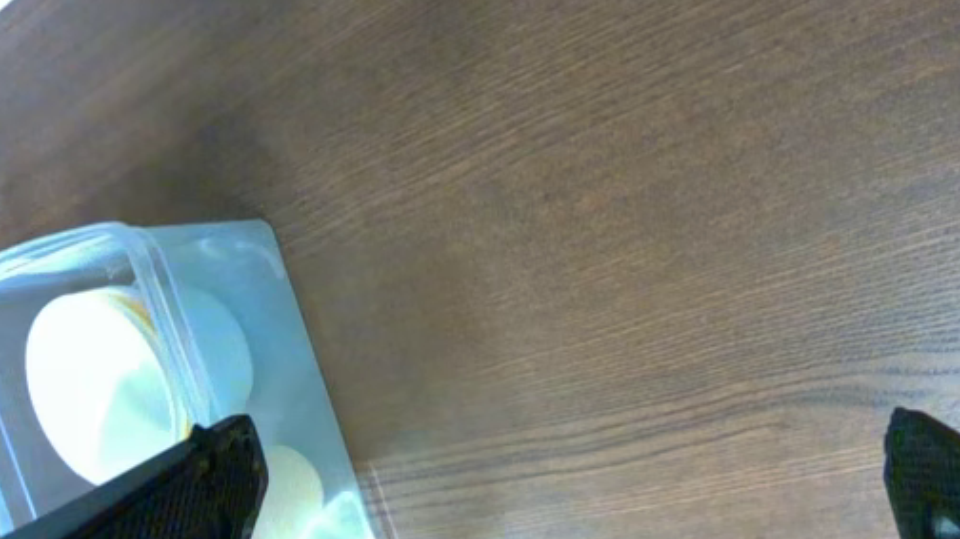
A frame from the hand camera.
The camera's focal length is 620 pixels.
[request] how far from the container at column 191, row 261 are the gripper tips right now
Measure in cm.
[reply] 29.9
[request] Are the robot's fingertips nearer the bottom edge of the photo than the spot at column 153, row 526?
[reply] no
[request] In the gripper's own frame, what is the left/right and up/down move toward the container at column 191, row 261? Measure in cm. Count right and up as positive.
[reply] [-19.5, -8.2]
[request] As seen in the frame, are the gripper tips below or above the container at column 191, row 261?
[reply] below
